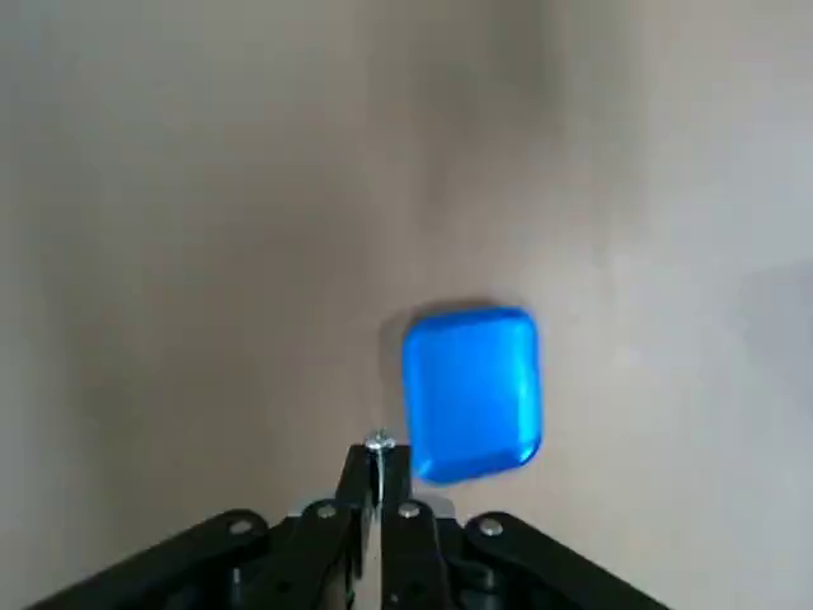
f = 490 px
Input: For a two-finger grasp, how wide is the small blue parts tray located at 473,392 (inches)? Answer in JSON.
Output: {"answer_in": 3.5}
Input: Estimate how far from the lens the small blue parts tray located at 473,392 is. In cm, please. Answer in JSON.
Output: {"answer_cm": 28.8}
